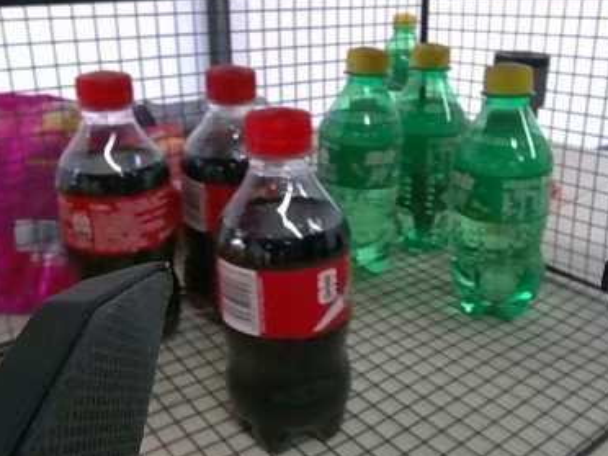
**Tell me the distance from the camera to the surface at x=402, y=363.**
Roughly 36.7 cm.

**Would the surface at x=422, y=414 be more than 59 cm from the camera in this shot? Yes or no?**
No.

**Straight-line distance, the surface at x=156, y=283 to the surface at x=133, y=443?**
Roughly 2.3 cm.

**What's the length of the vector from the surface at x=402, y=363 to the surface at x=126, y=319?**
Roughly 30.1 cm.

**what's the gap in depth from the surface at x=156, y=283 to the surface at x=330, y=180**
Roughly 33.8 cm.

